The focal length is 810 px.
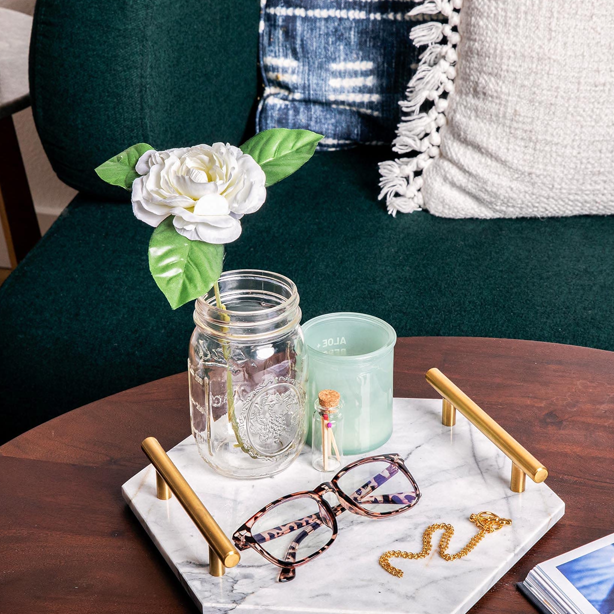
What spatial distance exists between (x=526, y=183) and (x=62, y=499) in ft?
2.41

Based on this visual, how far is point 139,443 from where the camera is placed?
0.64m

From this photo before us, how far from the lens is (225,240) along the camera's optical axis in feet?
1.62

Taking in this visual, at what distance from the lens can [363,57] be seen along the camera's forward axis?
121 cm

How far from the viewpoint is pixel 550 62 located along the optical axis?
3.33ft

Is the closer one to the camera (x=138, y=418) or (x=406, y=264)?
(x=138, y=418)

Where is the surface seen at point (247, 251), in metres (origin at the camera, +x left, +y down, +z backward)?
(0.08, -0.07, -1.04)

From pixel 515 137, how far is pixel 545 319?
266mm

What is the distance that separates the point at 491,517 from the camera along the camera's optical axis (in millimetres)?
545

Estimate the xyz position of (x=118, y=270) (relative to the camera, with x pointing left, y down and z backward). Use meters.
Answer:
(0.23, -0.05, -1.00)

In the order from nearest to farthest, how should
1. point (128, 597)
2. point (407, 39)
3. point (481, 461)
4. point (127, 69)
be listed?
1. point (128, 597)
2. point (481, 461)
3. point (127, 69)
4. point (407, 39)

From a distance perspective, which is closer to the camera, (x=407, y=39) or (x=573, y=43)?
(x=573, y=43)

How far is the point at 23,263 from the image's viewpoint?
103 cm

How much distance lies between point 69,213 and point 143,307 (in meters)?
0.25

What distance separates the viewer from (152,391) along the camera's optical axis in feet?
2.30

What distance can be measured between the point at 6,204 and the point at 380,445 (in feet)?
3.45

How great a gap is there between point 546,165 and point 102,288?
23.1 inches

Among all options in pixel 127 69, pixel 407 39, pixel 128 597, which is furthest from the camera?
pixel 407 39

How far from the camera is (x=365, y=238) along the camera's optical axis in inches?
42.0

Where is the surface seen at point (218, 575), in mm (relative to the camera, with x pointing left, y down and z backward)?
(55, 166, -503)

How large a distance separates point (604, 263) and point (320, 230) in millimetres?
366

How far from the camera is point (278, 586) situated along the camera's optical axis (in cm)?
50
